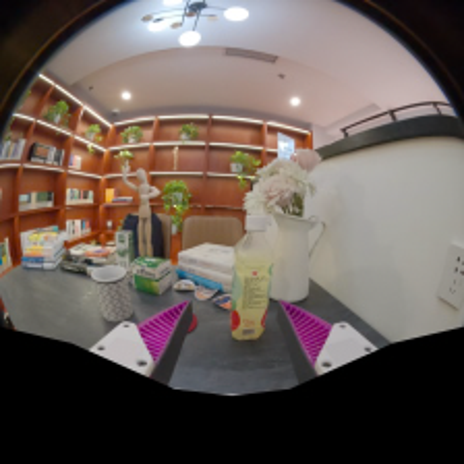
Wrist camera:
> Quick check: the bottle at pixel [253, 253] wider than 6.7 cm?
No
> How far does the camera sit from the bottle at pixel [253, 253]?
Roughly 24.9 cm from the viewpoint.
